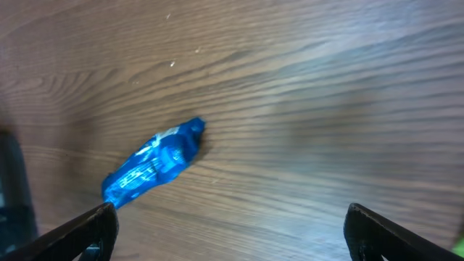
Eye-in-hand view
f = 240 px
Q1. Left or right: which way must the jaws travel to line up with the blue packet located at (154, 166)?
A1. Easy: left.

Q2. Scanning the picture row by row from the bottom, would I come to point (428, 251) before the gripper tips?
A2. Yes.

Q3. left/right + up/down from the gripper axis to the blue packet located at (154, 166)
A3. It's 0.084 meters left and 0.073 meters down in the gripper's frame.

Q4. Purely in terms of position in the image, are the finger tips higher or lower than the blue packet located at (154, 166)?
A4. The finger tips are lower in the image.

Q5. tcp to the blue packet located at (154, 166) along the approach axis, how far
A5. Roughly 0.146 meters ahead of the tips.

